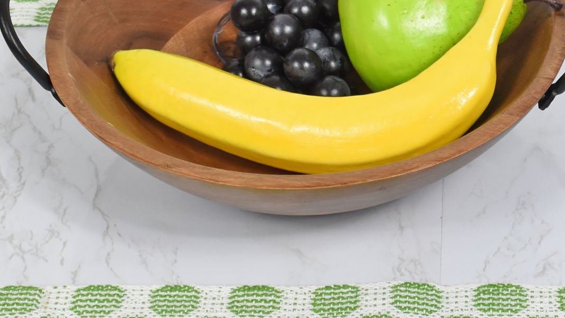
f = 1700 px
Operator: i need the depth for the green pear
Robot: Around 87.4 centimeters.
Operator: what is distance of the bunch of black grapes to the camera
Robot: Around 89.5 centimeters.
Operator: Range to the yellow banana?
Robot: Around 84.4 centimeters.
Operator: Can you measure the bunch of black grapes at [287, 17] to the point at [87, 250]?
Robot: Around 16.9 centimeters.
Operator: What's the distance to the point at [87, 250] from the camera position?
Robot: Around 92.7 centimeters.
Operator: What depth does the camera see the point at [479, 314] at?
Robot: Around 88.7 centimeters.
